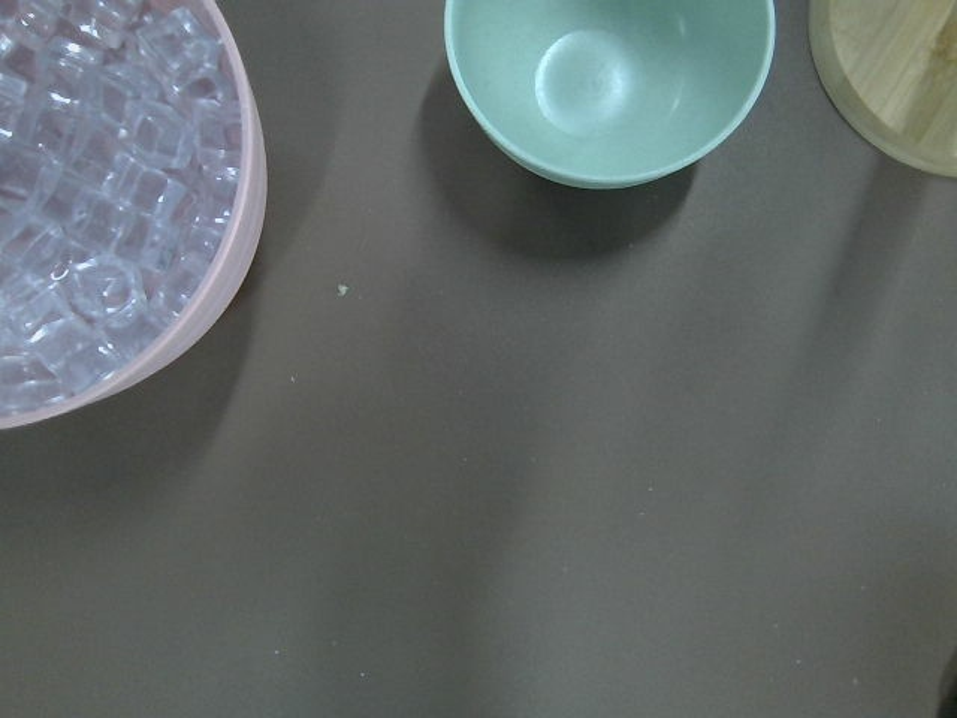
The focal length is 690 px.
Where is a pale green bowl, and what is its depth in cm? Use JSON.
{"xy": [600, 93], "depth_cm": 33.0}
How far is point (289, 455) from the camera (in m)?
0.33
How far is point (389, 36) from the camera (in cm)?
34.3
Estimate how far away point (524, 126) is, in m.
0.32
